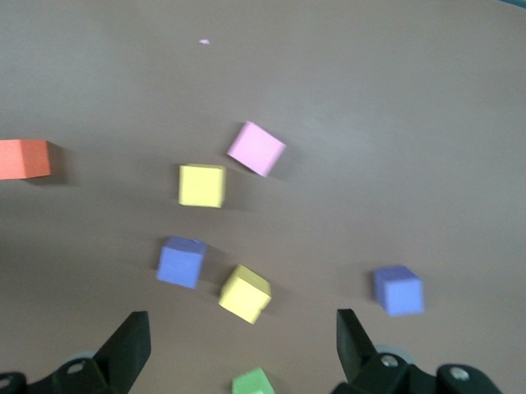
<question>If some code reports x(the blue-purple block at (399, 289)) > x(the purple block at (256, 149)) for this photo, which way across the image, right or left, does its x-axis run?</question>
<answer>right</answer>
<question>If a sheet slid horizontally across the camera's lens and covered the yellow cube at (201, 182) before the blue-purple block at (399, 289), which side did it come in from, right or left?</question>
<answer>left</answer>
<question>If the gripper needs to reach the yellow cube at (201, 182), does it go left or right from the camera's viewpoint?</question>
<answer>left</answer>
